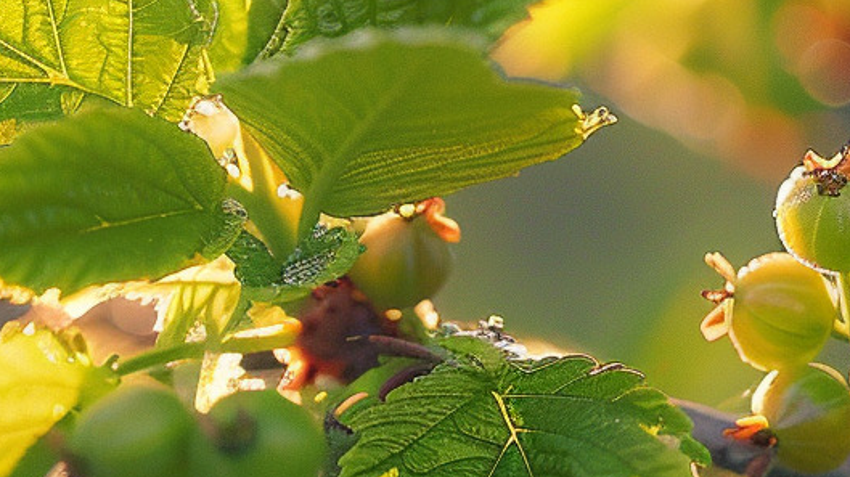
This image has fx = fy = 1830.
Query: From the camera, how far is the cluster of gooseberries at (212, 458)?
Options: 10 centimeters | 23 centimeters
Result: 10 centimeters
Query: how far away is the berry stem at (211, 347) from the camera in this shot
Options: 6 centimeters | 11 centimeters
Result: 11 centimeters
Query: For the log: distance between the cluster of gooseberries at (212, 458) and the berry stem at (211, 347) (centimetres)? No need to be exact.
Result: 1 centimeter
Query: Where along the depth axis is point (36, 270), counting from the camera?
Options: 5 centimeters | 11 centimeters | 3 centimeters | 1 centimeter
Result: 11 centimeters
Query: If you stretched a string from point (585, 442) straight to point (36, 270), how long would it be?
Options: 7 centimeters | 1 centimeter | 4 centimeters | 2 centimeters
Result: 4 centimeters
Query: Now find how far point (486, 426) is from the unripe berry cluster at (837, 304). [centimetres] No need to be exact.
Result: 3 centimeters
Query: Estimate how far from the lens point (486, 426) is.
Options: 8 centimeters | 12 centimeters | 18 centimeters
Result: 12 centimeters
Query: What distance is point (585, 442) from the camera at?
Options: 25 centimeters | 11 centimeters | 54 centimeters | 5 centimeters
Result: 11 centimeters
